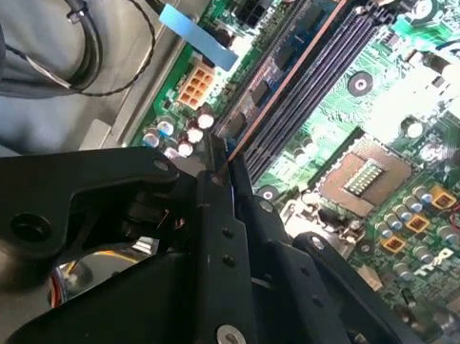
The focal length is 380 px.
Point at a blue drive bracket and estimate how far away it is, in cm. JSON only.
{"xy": [223, 57], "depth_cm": 15.1}
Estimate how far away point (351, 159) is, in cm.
19.6
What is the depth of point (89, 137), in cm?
19.7
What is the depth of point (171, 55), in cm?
18.1
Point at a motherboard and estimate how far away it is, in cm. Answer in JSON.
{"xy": [363, 100], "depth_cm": 18.2}
